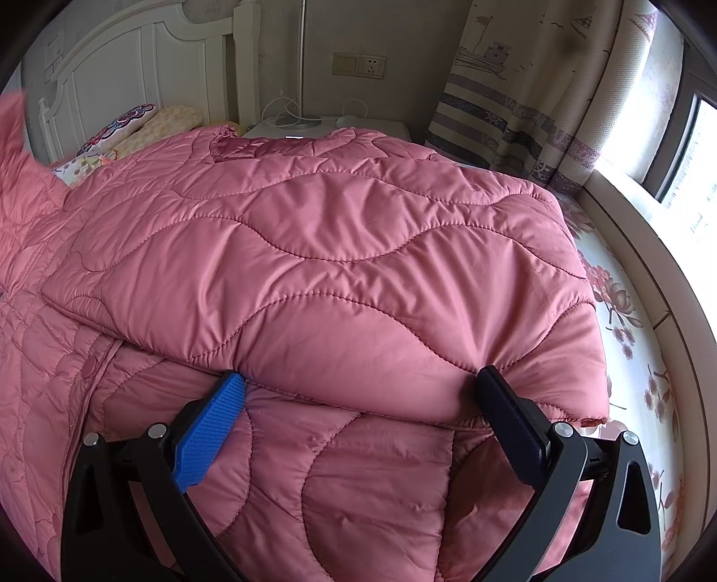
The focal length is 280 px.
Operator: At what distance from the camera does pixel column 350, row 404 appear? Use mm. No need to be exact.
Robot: 99 mm
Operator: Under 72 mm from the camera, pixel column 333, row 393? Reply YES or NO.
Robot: NO
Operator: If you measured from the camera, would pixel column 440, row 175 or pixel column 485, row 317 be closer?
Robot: Pixel column 485, row 317
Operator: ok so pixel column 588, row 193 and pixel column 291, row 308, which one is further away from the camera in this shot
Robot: Pixel column 588, row 193
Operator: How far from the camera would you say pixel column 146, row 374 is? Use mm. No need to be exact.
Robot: 98 mm
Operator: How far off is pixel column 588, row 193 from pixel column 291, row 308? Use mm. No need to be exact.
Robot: 433 mm
